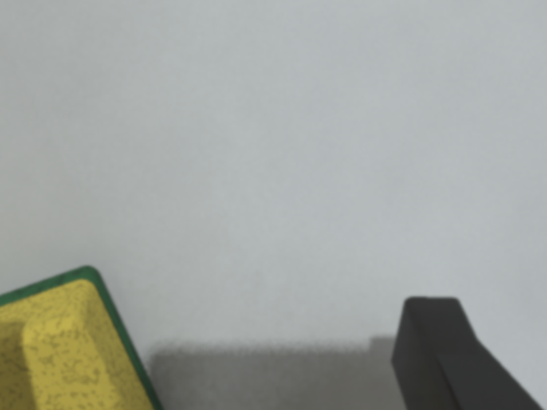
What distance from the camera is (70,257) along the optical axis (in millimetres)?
171

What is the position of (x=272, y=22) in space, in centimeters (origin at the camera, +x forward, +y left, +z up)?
(15.5, 0.0, 3.6)

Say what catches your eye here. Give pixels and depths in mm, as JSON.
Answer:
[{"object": "sponge", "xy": [26, 403], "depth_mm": 154}]

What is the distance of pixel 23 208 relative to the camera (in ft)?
0.54

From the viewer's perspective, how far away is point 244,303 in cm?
17.8

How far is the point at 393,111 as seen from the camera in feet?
0.54

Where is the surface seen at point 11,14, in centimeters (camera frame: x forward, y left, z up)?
(15.1, 5.2, 3.8)

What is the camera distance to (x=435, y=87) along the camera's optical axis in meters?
0.16

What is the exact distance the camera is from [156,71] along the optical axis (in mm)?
157

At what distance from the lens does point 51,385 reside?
153 mm

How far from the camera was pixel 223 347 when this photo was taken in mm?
182
